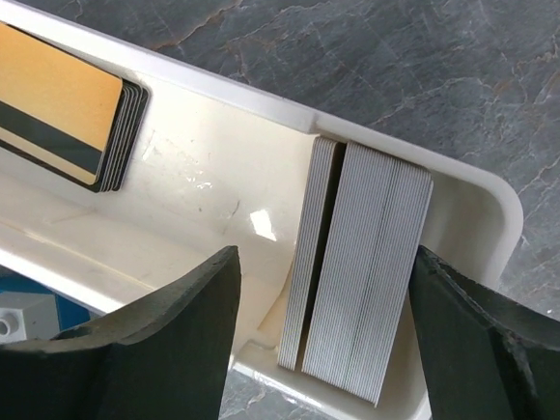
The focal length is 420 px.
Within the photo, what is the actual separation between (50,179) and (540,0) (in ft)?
0.81

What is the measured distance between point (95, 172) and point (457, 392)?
189 millimetres

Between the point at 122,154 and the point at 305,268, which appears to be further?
the point at 122,154

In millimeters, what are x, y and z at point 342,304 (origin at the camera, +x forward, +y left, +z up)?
(144, -22, -33)

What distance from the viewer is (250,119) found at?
0.639 feet

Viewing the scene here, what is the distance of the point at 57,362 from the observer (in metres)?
0.05

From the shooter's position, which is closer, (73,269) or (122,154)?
(73,269)

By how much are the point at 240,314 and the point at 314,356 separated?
0.137 feet

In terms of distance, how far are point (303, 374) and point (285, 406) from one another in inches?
3.29

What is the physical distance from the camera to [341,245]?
140 millimetres

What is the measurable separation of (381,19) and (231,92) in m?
0.08

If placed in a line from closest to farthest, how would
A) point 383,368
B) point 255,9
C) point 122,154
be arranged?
point 383,368 → point 255,9 → point 122,154

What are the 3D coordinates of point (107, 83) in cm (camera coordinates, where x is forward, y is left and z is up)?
(20.4, 8.0, 5.9)

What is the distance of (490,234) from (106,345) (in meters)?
0.11

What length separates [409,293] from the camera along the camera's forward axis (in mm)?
139

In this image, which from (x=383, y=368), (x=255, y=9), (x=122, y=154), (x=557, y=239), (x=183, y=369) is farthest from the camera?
(x=122, y=154)

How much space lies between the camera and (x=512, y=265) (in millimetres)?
176

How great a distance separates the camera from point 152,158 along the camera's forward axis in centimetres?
21.5

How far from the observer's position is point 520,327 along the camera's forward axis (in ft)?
0.23

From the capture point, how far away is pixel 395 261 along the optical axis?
0.444 feet

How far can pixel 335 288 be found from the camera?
14.4 centimetres

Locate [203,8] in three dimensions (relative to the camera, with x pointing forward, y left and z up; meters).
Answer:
(0.196, 0.035, 0.093)
